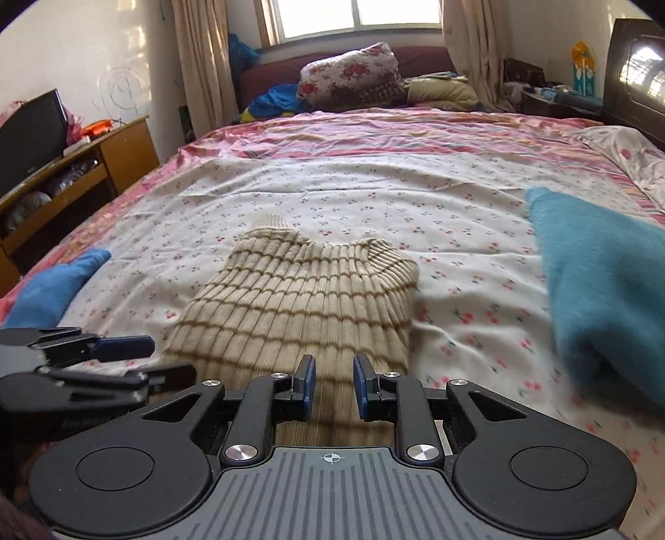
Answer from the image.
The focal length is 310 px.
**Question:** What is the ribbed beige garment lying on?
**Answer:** The bed

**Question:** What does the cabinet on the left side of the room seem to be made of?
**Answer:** It seems to be made of wood.

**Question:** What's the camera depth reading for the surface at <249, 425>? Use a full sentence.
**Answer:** The picture puts the surface at <249, 425> at a depth of 0.07 meters.

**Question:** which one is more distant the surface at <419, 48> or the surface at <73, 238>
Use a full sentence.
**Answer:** Of the surface at <419, 48> and the surface at <73, 238>, the one sitting further away is the surface at <419, 48>.

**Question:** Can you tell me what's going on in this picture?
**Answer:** A black and grey gripper is held in front of a beige striped knit garment laid out on a bed with floral sheets, in a bedroom with a window at the back.

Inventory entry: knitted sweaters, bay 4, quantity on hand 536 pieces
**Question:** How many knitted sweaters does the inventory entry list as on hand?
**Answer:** 536 pieces

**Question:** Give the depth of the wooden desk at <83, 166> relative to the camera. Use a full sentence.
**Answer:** Looking through the camera, the wooden desk at <83, 166> is about 0.99 meters away.

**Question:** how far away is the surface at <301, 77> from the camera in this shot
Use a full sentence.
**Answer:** The z-distance from the camera to the surface at <301, 77> is 1.53 meters.

